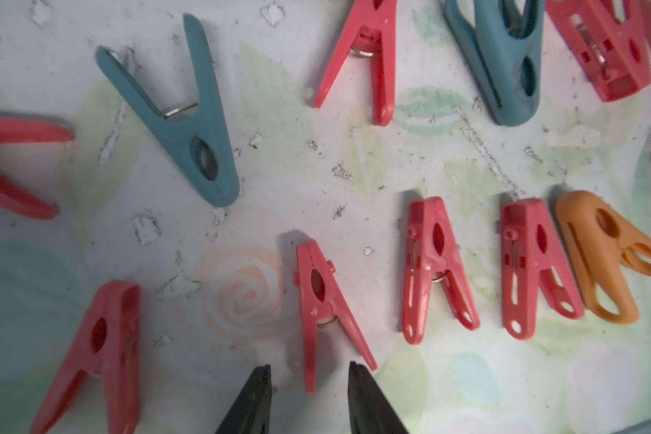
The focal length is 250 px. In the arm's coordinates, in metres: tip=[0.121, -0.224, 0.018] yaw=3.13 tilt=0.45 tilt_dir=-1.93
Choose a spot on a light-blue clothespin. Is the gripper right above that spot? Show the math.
Light-blue clothespin: pixel (191, 136)
Spot straight below the gripper: (309, 365)
Error right in the image ≈ -0.039 m
Error up in the image ≈ 0.079 m
Image right, in the arm's axes = (cos(yaw), sin(yaw)) = (cos(3.13), sin(3.13)) = (-1.000, 0.012)
Image up, in the arm's axes = (-sin(yaw), cos(yaw)) = (-0.012, -1.000)
Move = error right × image right + error up × image up = -0.039 × (-1.000, 0.012) + 0.079 × (-0.012, -1.000) = (0.038, -0.079) m
Goal = tip + move = (0.121, -0.224) + (0.038, -0.079) = (0.159, -0.303) m
Length of the move = √(0.038² + (-0.079)²) = 0.088 m
Lined up (within 0.02 m)? 0.088 ≥ 0.02, so no
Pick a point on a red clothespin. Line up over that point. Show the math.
Red clothespin: pixel (102, 353)
Spot straight below the gripper: (309, 365)
Error right in the image ≈ -0.070 m
Error up in the image ≈ 0.012 m
Image right, in the arm's axes = (cos(yaw), sin(yaw)) = (cos(3.13), sin(3.13)) = (-1.000, 0.012)
Image up, in the arm's axes = (-sin(yaw), cos(yaw)) = (-0.012, -1.000)
Move = error right × image right + error up × image up = -0.070 × (-1.000, 0.012) + 0.012 × (-0.012, -1.000) = (0.070, -0.013) m
Goal = tip + move = (0.121, -0.224) + (0.070, -0.013) = (0.191, -0.237) m
Length of the move = √(0.070² + (-0.013)²) = 0.071 m
Lined up before the move (within 0.02 m)? 0.071 ≥ 0.02, so no
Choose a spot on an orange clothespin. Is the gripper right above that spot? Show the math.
Orange clothespin: pixel (599, 223)
Spot straight below the gripper: (309, 365)
Error right in the image ≈ 0.127 m
Error up in the image ≈ 0.050 m
Image right, in the arm's axes = (cos(yaw), sin(yaw)) = (cos(3.13), sin(3.13)) = (-1.000, 0.012)
Image up, in the arm's axes = (-sin(yaw), cos(yaw)) = (-0.012, -1.000)
Move = error right × image right + error up × image up = 0.127 × (-1.000, 0.012) + 0.050 × (-0.012, -1.000) = (-0.128, -0.048) m
Goal = tip + move = (0.121, -0.224) + (-0.128, -0.048) = (-0.007, -0.272) m
Length of the move = √((-0.128)² + (-0.048)²) = 0.137 m
Lined up (within 0.02 m)? 0.137 ≥ 0.02, so no
